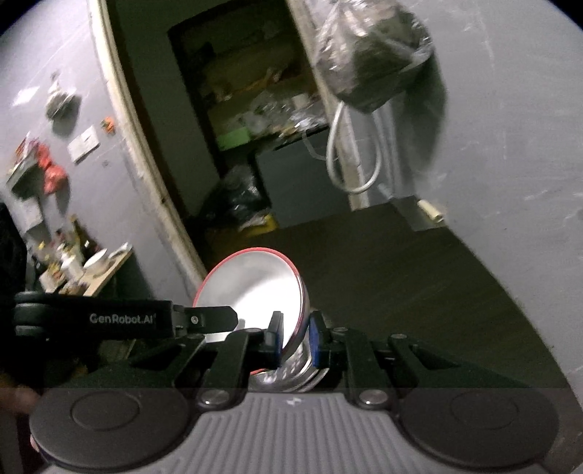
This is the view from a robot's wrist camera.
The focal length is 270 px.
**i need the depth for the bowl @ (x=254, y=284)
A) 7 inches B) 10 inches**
A)

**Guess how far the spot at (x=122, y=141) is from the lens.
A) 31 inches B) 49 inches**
A)

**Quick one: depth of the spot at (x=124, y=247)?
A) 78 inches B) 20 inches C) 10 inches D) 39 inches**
D)

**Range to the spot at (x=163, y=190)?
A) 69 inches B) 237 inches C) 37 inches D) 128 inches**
C)

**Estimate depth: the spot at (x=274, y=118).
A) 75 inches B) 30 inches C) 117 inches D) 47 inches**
A)

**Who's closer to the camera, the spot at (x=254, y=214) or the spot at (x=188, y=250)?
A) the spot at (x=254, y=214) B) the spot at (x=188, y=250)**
B)

